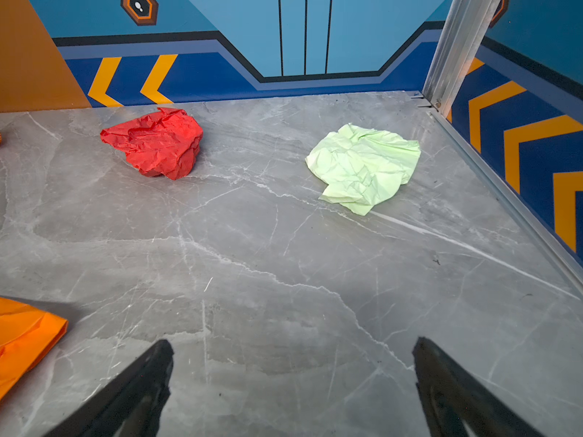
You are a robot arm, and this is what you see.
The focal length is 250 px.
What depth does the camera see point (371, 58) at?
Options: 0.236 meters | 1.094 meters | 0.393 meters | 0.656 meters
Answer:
0.393 meters
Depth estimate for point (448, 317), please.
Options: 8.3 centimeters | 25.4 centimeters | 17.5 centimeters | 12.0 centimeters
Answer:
17.5 centimeters
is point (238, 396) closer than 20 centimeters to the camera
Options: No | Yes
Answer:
Yes
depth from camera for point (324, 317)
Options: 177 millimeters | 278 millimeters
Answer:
177 millimeters
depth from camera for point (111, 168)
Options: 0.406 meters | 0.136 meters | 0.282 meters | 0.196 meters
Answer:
0.282 meters
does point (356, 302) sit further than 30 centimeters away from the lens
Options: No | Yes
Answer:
No
